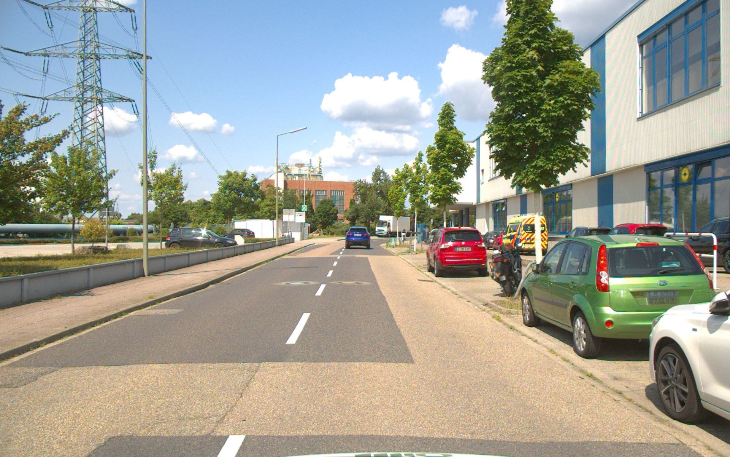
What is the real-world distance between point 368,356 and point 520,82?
656cm

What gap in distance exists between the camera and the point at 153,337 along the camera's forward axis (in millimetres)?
9028

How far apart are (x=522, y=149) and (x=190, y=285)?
9.98 metres

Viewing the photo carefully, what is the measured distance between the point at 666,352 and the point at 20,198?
16.8 meters

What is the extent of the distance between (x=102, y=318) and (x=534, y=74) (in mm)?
8927

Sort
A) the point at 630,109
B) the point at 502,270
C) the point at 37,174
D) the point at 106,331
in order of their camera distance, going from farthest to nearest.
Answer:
the point at 630,109 > the point at 37,174 > the point at 502,270 > the point at 106,331

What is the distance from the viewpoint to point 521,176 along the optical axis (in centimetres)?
1238

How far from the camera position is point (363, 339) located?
8676 millimetres

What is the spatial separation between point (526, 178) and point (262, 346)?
661 centimetres

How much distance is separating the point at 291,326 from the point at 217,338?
139 centimetres

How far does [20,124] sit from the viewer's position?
1598 centimetres

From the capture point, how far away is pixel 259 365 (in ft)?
23.0

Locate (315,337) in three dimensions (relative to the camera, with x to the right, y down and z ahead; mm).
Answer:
(-793, 1544, 8824)

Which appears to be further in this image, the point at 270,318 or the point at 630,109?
the point at 630,109

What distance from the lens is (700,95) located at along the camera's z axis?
21385mm

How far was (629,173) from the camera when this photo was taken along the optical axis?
27951 millimetres

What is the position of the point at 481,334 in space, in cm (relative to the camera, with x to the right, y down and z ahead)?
(169, 160, 937)

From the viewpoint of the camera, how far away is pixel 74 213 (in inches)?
839

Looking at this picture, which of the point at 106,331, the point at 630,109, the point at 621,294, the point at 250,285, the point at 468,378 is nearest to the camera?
the point at 468,378

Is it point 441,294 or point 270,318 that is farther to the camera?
point 441,294

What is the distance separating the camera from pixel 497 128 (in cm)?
1238

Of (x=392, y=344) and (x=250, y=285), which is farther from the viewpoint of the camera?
(x=250, y=285)

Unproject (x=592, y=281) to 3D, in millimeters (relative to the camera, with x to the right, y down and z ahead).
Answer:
(2759, 674, 7627)
